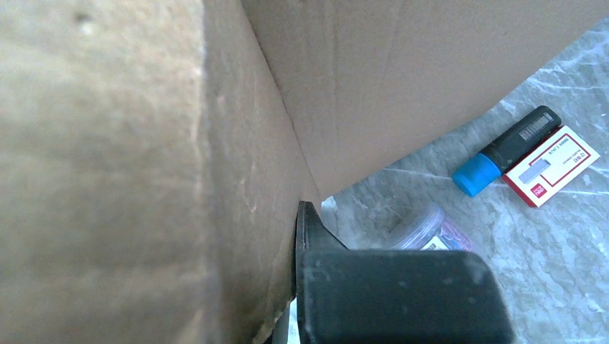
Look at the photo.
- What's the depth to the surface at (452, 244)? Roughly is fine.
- 24 centimetres
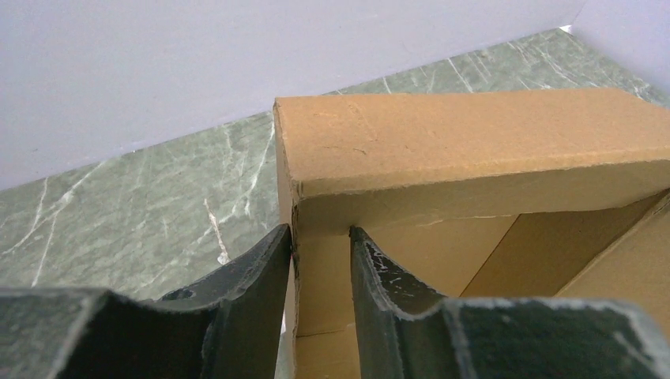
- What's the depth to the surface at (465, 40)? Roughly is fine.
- 64 centimetres
